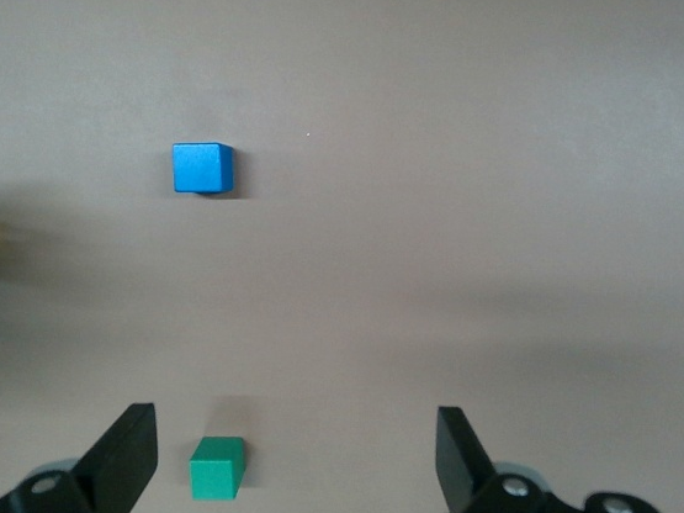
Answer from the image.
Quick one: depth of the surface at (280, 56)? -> Roughly 50.6 cm.
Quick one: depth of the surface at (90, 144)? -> Roughly 52.4 cm.
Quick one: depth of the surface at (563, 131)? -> Roughly 51.5 cm.
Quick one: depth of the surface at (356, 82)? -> Roughly 51.0 cm.
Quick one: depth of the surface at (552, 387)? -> Roughly 56.3 cm.
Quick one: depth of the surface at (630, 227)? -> Roughly 53.1 cm.
